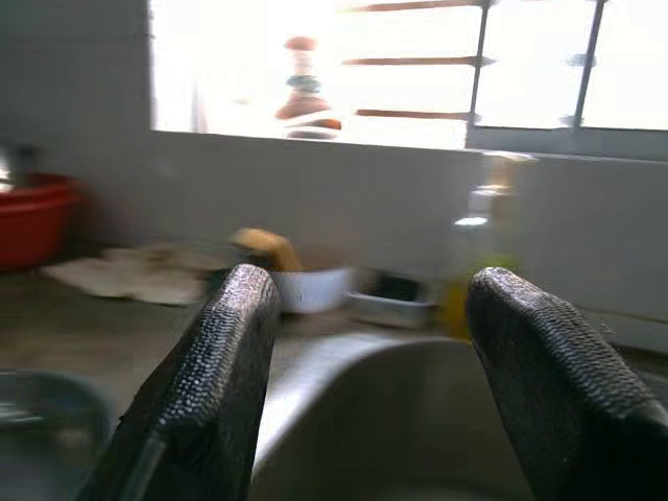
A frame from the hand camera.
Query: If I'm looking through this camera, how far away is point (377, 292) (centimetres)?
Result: The depth is 47.9 centimetres.
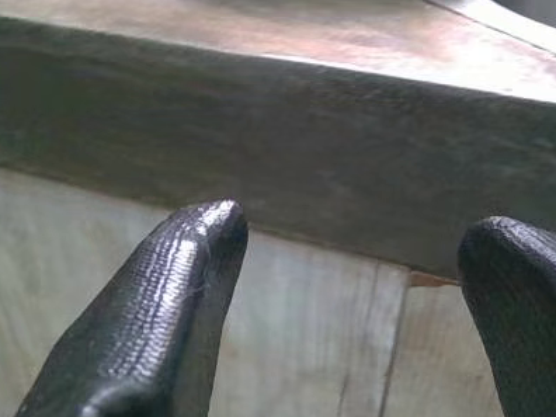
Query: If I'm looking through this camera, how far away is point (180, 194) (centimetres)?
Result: The depth is 24.5 centimetres.
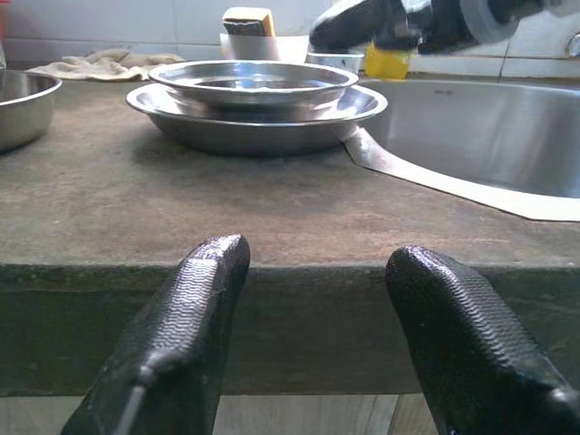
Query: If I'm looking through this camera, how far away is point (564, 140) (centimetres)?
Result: The depth is 58.1 centimetres.
